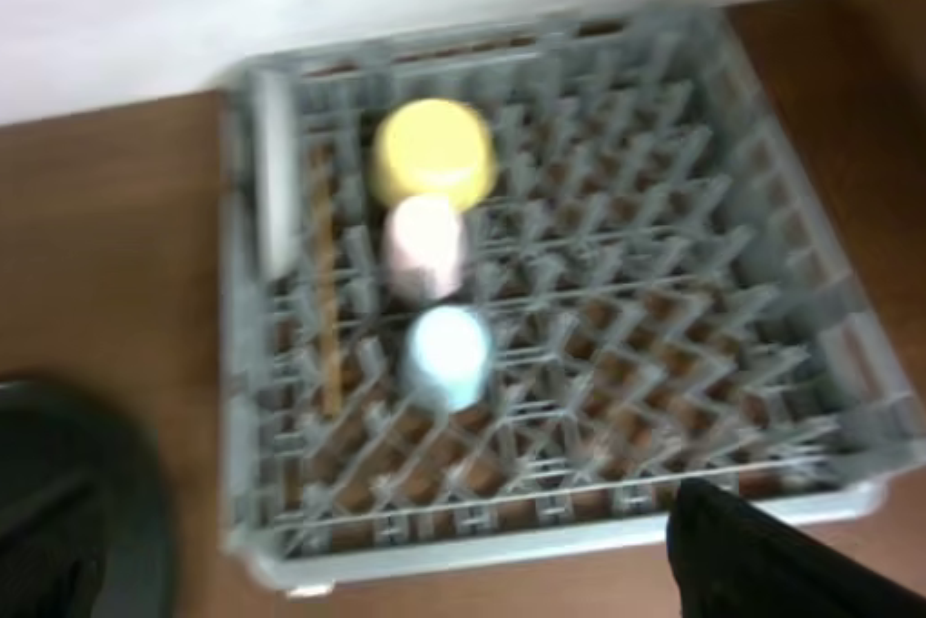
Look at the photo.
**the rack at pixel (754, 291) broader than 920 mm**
Nope

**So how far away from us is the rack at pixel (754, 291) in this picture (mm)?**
About 538 mm from the camera.

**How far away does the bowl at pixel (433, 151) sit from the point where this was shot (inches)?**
The bowl at pixel (433, 151) sits about 21.1 in away.

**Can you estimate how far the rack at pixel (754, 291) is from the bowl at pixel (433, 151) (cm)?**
It comes to 32.2 cm.

